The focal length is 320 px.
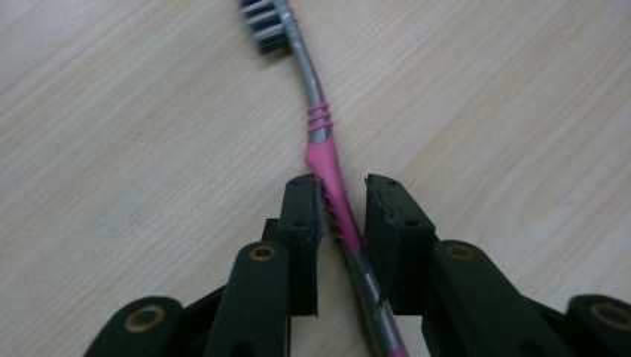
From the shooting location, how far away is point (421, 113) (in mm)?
120

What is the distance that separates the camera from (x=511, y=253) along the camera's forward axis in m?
0.113

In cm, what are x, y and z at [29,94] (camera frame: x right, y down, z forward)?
(-10.6, -3.1, 11.9)

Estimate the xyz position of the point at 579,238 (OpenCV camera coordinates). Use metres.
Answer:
(0.094, 0.021, 0.114)

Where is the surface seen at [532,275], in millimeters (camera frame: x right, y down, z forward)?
(76, 34, 112)

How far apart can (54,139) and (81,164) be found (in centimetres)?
1.4

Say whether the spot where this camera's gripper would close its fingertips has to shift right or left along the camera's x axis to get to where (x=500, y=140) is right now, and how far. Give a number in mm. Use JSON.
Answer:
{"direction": "right", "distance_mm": 59}

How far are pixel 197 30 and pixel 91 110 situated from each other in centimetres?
4.9

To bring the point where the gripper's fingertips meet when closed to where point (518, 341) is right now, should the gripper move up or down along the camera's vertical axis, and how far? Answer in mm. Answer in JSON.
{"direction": "down", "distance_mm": 17}

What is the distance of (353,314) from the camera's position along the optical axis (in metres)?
0.110

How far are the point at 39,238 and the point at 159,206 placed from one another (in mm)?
43

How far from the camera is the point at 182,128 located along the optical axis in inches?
4.65

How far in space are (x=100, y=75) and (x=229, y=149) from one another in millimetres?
57

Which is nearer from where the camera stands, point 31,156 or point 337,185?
point 337,185

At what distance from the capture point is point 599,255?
11.4cm

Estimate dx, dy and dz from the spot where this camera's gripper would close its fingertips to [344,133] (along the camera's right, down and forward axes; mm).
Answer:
(1, -24, 5)

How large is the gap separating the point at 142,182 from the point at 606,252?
167 mm

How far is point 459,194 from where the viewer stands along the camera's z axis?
0.381ft

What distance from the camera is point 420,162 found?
0.386ft

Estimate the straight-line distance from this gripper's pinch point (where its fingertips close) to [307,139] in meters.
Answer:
0.026

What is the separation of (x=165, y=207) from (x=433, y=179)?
0.316 ft

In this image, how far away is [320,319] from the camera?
0.358 ft

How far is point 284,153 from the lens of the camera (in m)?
0.117

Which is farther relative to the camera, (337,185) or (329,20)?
(329,20)

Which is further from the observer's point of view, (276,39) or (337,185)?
(276,39)
